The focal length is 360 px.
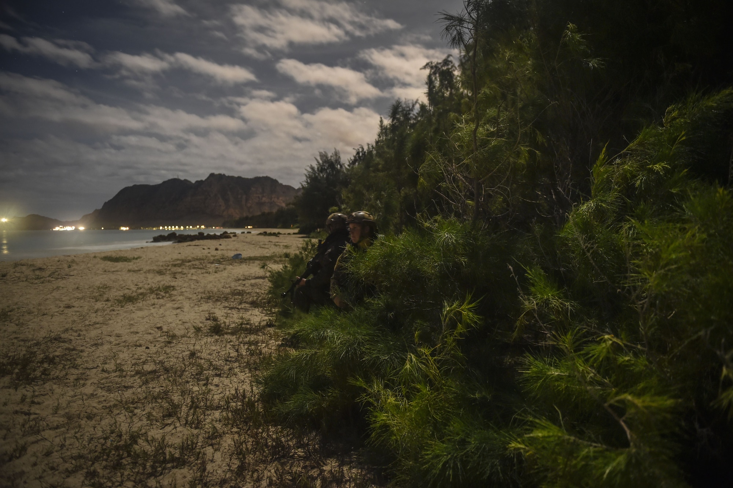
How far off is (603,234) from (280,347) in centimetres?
412

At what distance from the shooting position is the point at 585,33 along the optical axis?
2.75 m

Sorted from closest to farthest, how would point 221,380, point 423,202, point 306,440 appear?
point 306,440 < point 221,380 < point 423,202

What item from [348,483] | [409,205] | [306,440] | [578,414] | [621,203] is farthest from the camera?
[409,205]

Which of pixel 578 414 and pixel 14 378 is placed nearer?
pixel 578 414

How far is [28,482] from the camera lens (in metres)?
2.32

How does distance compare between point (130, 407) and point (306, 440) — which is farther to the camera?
point (130, 407)

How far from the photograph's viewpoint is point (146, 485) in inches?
91.3

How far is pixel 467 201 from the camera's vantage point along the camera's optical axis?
2924 millimetres

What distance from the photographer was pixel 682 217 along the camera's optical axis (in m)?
1.42

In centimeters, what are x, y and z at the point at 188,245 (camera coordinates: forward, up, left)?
(2381, -12, 1183)

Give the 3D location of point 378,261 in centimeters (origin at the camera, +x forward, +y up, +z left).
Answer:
(278, -14, -9)

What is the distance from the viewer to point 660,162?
1.80 m

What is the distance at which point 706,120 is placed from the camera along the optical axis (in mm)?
1815

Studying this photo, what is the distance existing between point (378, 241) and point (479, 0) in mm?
2046

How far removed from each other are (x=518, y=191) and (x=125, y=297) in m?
8.33

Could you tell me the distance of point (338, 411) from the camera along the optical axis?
9.63 ft

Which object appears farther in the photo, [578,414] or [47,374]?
[47,374]

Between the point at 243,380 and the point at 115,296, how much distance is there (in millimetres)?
6023

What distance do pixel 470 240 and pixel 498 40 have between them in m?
2.22

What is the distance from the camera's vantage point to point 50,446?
2682 mm

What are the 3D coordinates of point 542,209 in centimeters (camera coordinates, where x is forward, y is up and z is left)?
(332, 31, -163)

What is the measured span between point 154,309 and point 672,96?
8044mm
